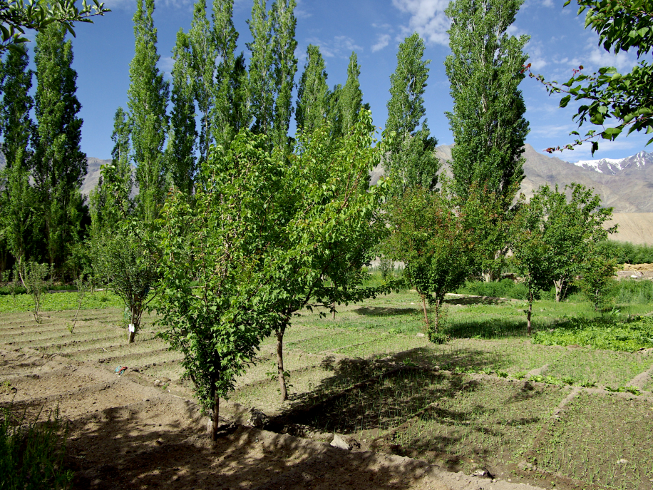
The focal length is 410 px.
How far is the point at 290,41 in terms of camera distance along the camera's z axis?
23579 mm

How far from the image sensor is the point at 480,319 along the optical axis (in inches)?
569

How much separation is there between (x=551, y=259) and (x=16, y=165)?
26.3 m

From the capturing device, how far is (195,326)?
4613 millimetres

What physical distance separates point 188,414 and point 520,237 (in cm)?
1024

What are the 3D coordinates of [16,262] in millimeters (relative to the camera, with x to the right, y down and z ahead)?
(-16493, 945, 21111)

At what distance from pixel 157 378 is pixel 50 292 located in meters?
18.1

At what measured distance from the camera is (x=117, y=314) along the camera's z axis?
15.1 metres

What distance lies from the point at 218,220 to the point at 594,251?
14.8 metres

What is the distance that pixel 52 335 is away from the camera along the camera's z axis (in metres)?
10.9

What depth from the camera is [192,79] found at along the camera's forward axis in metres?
23.7

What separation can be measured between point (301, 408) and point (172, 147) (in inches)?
793

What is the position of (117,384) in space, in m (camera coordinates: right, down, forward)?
(-3.64, 2.42, 6.96)

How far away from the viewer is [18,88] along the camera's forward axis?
2326cm

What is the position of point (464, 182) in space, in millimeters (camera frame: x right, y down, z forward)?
(7678, -3466, 23039)

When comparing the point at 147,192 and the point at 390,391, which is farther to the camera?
the point at 147,192

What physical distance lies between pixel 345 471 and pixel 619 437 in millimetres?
3686

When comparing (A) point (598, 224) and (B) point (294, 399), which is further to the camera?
(A) point (598, 224)

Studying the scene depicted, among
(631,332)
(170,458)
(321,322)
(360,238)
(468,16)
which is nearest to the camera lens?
(170,458)

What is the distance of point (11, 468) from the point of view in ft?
9.52

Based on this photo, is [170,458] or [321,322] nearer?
[170,458]

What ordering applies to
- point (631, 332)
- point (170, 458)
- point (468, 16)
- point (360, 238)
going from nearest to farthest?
point (170, 458), point (360, 238), point (631, 332), point (468, 16)

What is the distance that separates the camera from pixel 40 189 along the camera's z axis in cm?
2390
